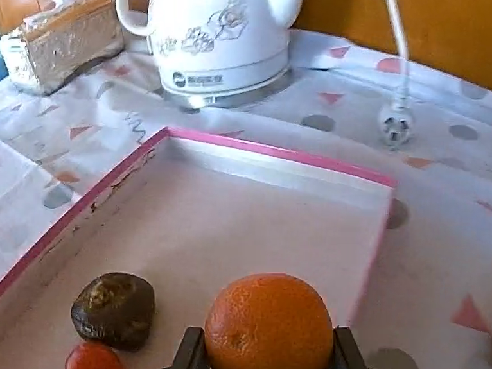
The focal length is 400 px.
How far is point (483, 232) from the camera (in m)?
0.245
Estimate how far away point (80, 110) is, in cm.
41.7
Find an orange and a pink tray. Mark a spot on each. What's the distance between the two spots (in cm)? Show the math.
Orange: at (268, 337), depth ~ 9.9 cm
Pink tray: at (276, 160), depth ~ 27.6 cm
Offset in the image plane ~ 7.7 cm
Depth offset = 27.6 - 9.9 = 17.7 cm
Total distance = sqrt(offset in the image plane**2 + depth offset**2) = sqrt(7.7**2 + 17.7**2) = 19.3 cm
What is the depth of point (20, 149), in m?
0.369
